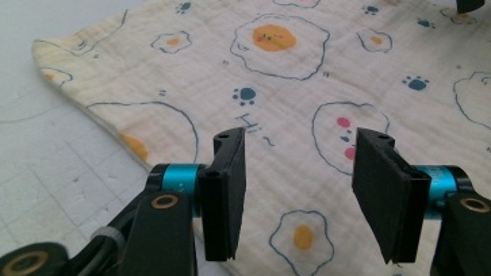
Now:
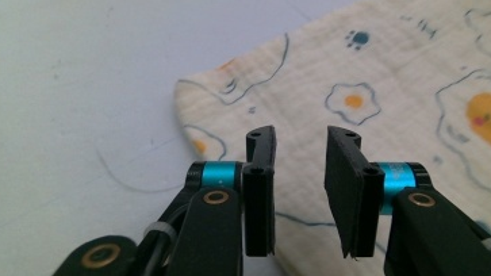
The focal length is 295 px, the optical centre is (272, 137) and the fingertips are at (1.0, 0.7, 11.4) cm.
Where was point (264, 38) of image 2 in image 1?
[108, 14]
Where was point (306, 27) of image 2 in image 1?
[144, 5]
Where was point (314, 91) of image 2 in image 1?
[144, 39]
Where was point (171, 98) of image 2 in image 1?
[30, 55]
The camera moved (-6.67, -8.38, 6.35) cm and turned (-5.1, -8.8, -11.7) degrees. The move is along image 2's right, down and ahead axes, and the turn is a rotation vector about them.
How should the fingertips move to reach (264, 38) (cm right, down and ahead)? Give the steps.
Match in image 1: (108, 14)
Lens distortion: small
With the camera's turn undone = (108, 14) rotated by (5.1, 8.8, 11.7) degrees = (186, -35)
Disparity in x = 186 − 264 = -78 px
Pixels from centre = 186 − 272 = -86 px
Depth = (focal length × move right − pixels from centre × move ahead) ÷ disparity = (295 × (-6.67) − (-86) × 6.35) ÷ (-78) = (-1967.65 − (-546.1)) ÷ (-78) = -1421.55 ÷ (-78) = 18.2 cm
Right of the camera = (x − centre x) × depth ÷ focal length = (264 − 272) × 18.2 ÷ 295 = -0.5 cm
Down from the camera = (y − centre y) × depth ÷ focal length = (38 − 137) × 18.2 ÷ 295 = -6.1 cm
From the fingertips = (right, down, depth) − fingertips = (-0.5, -6.1, 18.2) − (1.0, 0.7, 11.4) = (-1.5, -6.8, 6.8) cm
Between the fingers? no
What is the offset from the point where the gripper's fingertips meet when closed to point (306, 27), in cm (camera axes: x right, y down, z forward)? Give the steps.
Match in image 1: (144, 5)
Lens distortion: small
With the camera's turn undone = (144, 5) rotated by (5.1, 8.8, 11.7) degrees = (221, -40)
Disparity in x = 221 − 306 = -85 px
Pixels from centre = 221 − 272 = -51 px
Depth = (focal length × move right − pixels from centre × move ahead) ÷ disparity = (295 × (-6.67) − (-51) × 6.35) ÷ (-85) = (-1967.65 − (-323.85)) ÷ (-85) = -1643.8 ÷ (-85) = 19.3 cm
Right of the camera = (x − centre x) × depth ÷ focal length = (306 − 272) × 19.3 ÷ 295 = 2.2 cm
Down from the camera = (y − centre y) × depth ÷ focal length = (27 − 137) × 19.3 ÷ 295 = -7.2 cm
From the fingertips = (right, down, depth) − fingertips = (2.2, -7.2, 19.3) − (1.0, 0.7, 11.4) = (1.2, -7.9, 7.9) cm
Between the fingers? no
